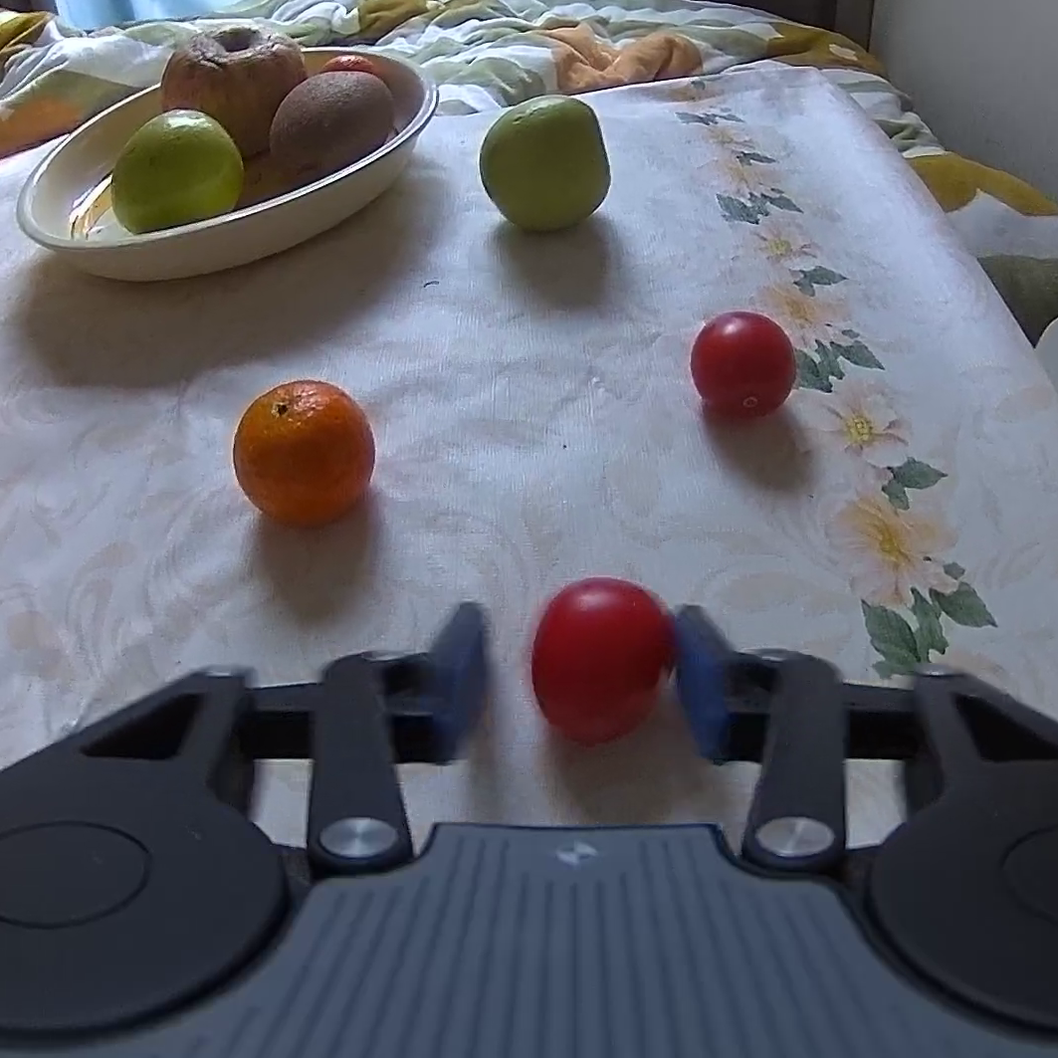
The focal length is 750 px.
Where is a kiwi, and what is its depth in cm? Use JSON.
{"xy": [333, 119], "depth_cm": 26.0}
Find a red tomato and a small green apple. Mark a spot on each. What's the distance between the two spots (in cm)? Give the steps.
Red tomato: at (604, 641), depth ≈ 12.2 cm
Small green apple: at (543, 155), depth ≈ 24.4 cm
Difference across the image ≈ 13.4 cm
Depth difference = 24.4 - 12.2 = 12.2 cm
Straight-line distance = √(difference across the image² + depth difference²) = √(13.4² + 12.2²) = 18.1 cm
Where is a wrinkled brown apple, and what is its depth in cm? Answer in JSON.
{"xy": [234, 75], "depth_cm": 26.0}
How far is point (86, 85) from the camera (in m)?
0.71
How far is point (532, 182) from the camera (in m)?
0.25
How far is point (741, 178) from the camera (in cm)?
30.5
